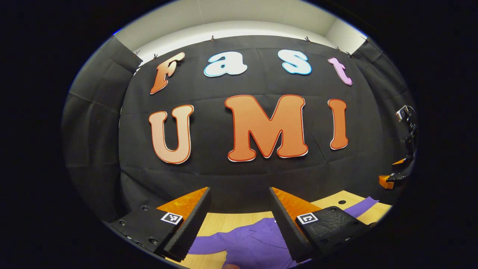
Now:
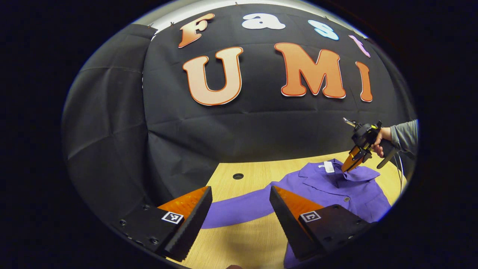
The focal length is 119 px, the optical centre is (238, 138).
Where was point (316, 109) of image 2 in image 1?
[268, 172]
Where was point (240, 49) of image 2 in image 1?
[191, 108]
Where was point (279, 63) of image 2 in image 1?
[229, 123]
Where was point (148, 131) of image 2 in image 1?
[121, 170]
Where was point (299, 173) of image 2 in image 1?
[251, 227]
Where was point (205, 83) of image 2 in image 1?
[163, 141]
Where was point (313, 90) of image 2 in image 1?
[264, 153]
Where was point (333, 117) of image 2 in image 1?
[291, 176]
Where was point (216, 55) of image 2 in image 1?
[172, 113]
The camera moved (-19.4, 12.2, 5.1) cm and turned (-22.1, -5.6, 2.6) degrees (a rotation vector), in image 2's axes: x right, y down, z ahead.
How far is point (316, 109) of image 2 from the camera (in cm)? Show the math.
Same point in image 1: (268, 172)
Lens distortion: too large to triangulate
Depth by eye ≈ 50.5 cm
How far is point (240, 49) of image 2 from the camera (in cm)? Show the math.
Same point in image 1: (191, 108)
Lens distortion: too large to triangulate
Depth by eye ≈ 40.6 cm
